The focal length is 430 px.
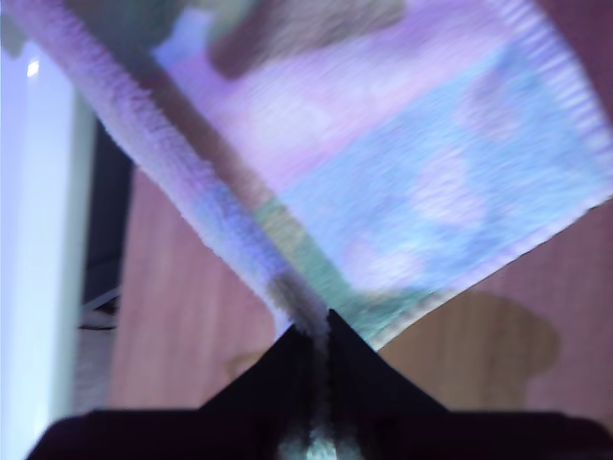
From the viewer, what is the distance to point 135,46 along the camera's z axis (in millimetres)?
191

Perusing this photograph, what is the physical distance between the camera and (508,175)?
0.618 feet

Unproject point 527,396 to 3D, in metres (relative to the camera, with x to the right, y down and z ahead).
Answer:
(0.096, 0.074, 0.196)

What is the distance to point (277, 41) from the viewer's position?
193 mm

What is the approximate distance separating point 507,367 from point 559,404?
0.094 feet

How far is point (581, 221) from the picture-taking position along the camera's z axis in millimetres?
188

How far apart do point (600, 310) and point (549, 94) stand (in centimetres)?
9.6

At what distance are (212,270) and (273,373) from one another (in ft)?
0.39

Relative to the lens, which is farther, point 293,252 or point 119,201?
point 119,201

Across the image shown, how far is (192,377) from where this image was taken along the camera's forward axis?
20.8 centimetres

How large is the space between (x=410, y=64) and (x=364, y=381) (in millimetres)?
146

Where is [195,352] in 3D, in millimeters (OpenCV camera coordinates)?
(-56, 57, 207)

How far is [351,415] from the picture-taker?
0.09 meters

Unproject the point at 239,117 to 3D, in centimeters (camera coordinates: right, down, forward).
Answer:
(-3.3, -5.2, 19.5)

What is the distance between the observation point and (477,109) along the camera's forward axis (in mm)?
186

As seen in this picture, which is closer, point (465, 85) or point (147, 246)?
point (465, 85)

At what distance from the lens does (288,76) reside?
0.19 meters

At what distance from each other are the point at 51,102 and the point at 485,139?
0.20 metres

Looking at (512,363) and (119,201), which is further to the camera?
(119,201)

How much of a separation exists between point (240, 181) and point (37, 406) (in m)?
0.15

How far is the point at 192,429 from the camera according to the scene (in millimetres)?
54
